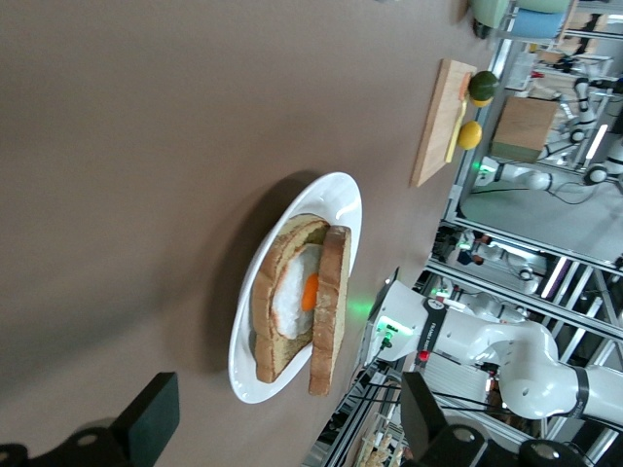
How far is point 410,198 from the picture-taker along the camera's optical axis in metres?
0.81

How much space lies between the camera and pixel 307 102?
0.30 m

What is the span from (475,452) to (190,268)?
0.19 m

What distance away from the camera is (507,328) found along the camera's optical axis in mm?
831

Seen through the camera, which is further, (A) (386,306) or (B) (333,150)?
(A) (386,306)

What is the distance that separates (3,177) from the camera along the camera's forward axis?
0.14 m

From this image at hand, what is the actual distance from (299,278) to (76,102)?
21.3 cm

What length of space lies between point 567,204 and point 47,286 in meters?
2.77

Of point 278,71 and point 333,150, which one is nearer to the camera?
point 278,71

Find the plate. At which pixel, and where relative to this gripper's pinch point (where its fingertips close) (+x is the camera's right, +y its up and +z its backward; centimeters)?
(336, 199), offset (3.1, 9.8, -19.8)

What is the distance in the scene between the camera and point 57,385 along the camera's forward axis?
0.602 ft

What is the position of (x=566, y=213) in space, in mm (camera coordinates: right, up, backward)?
(1564, 151, -2325)

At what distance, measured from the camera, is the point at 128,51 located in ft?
0.53

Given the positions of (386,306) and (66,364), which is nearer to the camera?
(66,364)

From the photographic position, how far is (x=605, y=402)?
70.1cm

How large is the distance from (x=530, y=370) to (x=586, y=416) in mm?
134

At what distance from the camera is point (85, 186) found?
0.16m

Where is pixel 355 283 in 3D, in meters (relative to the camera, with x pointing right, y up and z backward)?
(0.070, -0.078, -0.645)

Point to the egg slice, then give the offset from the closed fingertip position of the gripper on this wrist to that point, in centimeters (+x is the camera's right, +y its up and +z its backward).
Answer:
(283, 306), offset (-1.5, 0.5, -15.0)
